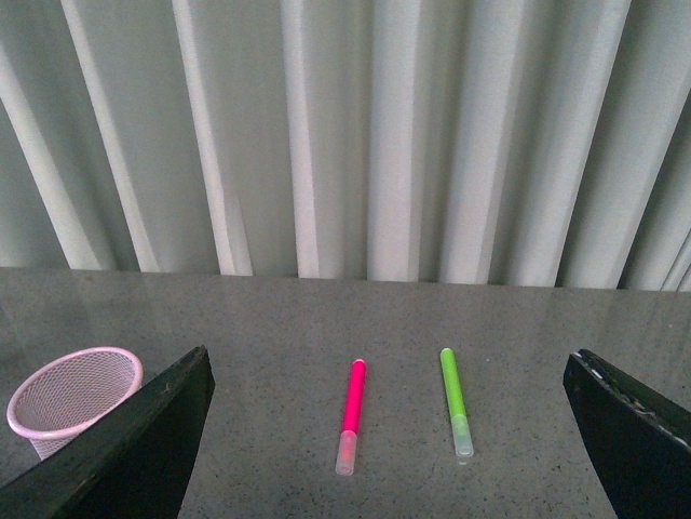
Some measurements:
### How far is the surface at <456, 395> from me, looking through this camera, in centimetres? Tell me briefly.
The surface at <456, 395> sits 43.5 centimetres from the camera.

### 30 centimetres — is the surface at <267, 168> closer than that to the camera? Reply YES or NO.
NO

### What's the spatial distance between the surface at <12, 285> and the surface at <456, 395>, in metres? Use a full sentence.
The direct distance between the surface at <12, 285> and the surface at <456, 395> works out to 0.669 metres.

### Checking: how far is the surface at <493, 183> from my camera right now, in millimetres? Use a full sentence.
The surface at <493, 183> appears at a camera distance of 563 millimetres.

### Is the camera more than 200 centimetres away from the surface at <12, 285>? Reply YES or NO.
NO

